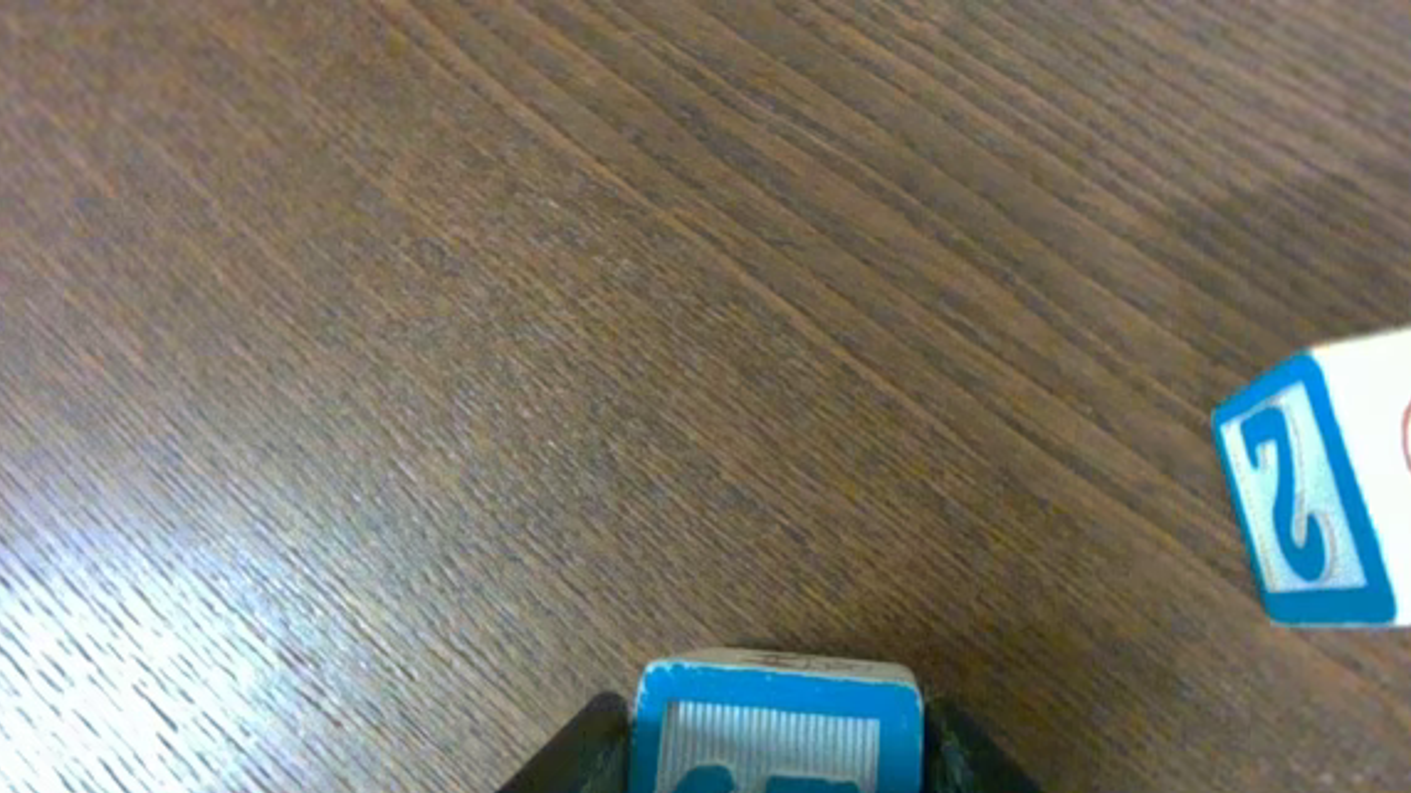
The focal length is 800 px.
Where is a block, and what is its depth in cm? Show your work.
Pixel: (779, 737)
Endpoints: (631, 766), (920, 780)
Size in pixels = √((920 - 631)² + (780 - 766)²) = 289 px
Actual size ≈ 3.0 cm
Distance = focal length × actual size / size in pixels = 800 × 3.0 / 289 = 8.3 cm
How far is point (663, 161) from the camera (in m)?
0.14
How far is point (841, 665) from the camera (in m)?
0.09
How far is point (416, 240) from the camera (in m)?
0.14
